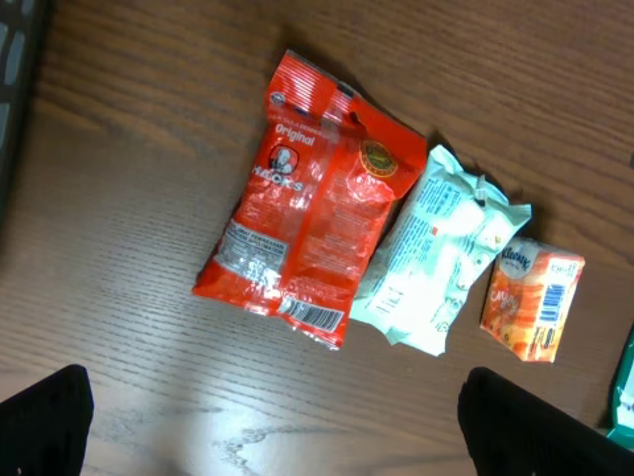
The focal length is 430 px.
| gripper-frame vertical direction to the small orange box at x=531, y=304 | Down. |
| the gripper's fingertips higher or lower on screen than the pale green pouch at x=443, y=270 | Lower. |
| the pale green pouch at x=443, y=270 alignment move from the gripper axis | Right 115 millimeters, down 73 millimeters. |
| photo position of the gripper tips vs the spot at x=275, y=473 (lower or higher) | Higher. |
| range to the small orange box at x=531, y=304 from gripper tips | 247 millimeters. |
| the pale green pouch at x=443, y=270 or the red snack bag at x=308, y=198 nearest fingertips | The red snack bag. |
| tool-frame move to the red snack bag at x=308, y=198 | Right 23 millimeters, down 22 millimeters, forward 177 millimeters. |
